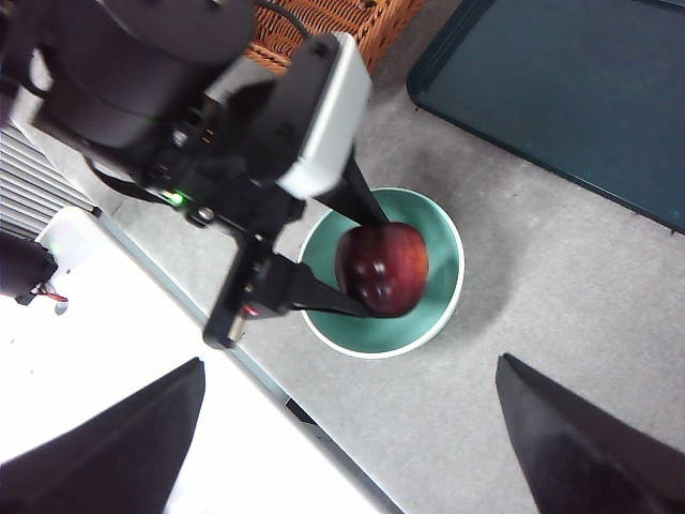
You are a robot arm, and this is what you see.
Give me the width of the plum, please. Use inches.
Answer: 2.3 inches
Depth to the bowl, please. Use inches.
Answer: 13.1 inches
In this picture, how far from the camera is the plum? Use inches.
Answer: 11.0 inches
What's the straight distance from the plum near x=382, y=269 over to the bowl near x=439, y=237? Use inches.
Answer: 2.8 inches
